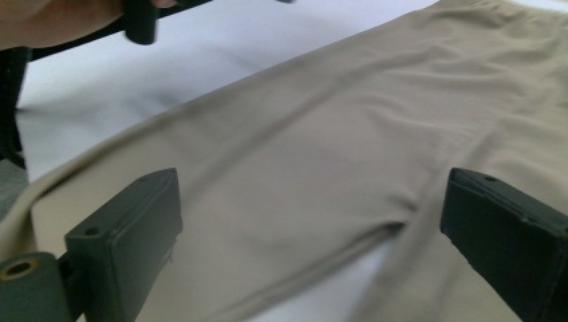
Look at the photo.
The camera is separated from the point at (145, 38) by 0.220 m.
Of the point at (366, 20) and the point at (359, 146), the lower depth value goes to the point at (359, 146).
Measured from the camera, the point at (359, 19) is 0.321 m away.
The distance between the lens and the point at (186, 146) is 0.214 m.
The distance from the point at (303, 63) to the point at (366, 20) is 0.108 m.
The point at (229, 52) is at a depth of 0.303 m.
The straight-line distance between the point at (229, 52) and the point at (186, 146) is 0.137 m.
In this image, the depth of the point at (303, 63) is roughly 0.270 m.
